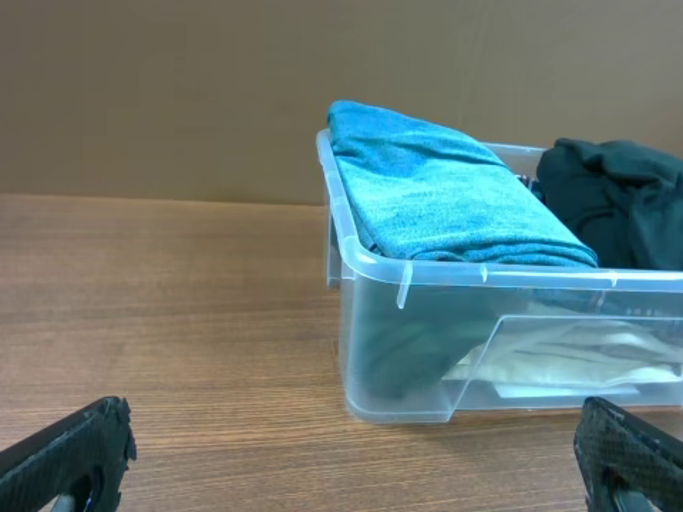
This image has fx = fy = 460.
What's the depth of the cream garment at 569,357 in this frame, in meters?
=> about 0.310 m
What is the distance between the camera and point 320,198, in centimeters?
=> about 62.8 cm
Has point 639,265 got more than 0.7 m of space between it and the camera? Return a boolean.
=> false
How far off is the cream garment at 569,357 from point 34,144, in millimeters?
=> about 595 mm
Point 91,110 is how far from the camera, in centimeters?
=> about 53.2 cm
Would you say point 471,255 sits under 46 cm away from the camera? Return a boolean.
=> true
